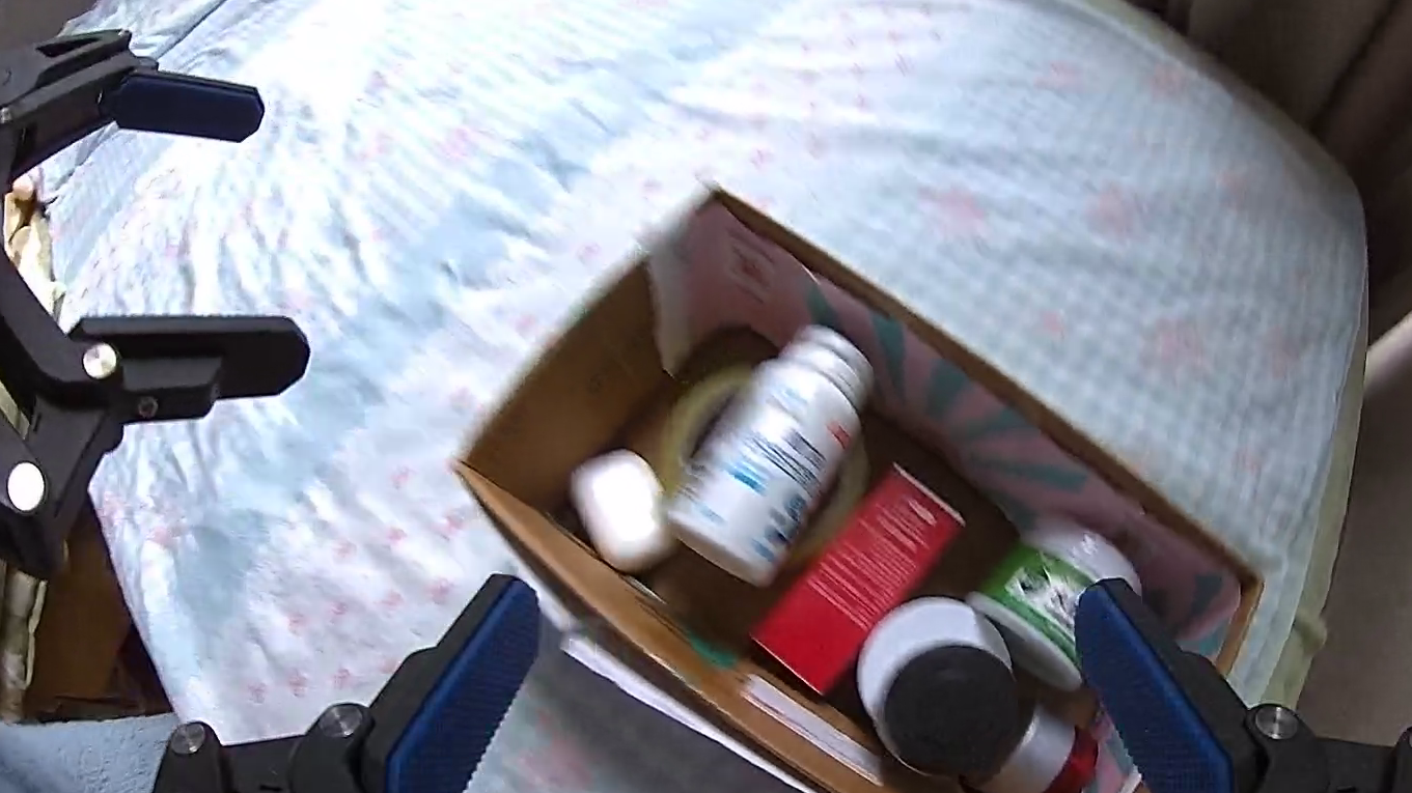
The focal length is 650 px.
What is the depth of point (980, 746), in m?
0.220
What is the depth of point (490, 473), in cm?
25.1
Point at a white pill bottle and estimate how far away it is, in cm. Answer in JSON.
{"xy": [770, 457], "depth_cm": 24.8}
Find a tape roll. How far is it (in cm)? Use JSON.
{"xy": [696, 409], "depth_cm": 29.9}
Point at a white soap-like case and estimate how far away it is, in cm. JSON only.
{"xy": [620, 505], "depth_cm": 29.6}
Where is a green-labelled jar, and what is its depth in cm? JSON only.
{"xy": [1050, 586], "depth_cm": 25.1}
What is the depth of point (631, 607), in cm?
24.0
